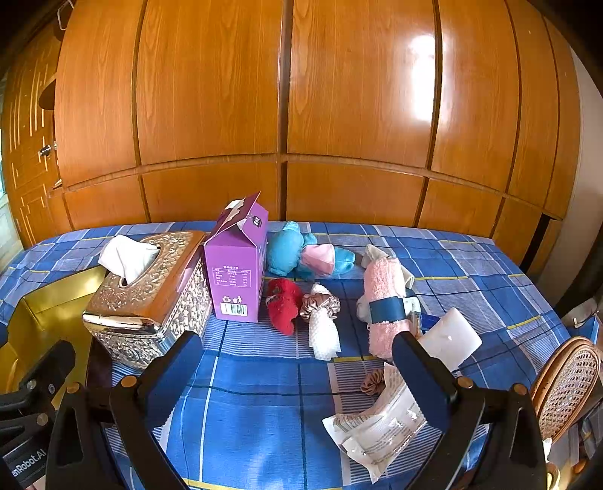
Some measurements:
Question: Tell me if point (244, 450) is beyond 10 centimetres from the camera.
A) No
B) Yes
Answer: B

Question: What's the z-distance of the blue checked cloth at (264, 377) from the camera?
A) 22.8 centimetres
B) 11.3 centimetres
C) 46.1 centimetres
Answer: A

Question: What's the range from the camera to point (144, 228)?
A) 33.5 centimetres
B) 51.7 centimetres
Answer: B

Question: quick check: point (396, 394) or point (398, 348) closer to cam?
A) point (398, 348)
B) point (396, 394)
Answer: A

Question: How far would I have to move to get from the blue checked cloth at (264, 377) to point (396, 394) in a straight line?
A) 13.9 centimetres
B) 8.8 centimetres
C) 5.5 centimetres
Answer: A

Question: What distance is point (133, 204) from the camera at?
A) 33.4 centimetres
B) 53.3 centimetres
C) 21.0 centimetres
Answer: B

Question: Along the viewing direction, how far away is point (438, 153)?
A) 31.9 centimetres
B) 21.2 centimetres
C) 48.0 centimetres
Answer: C

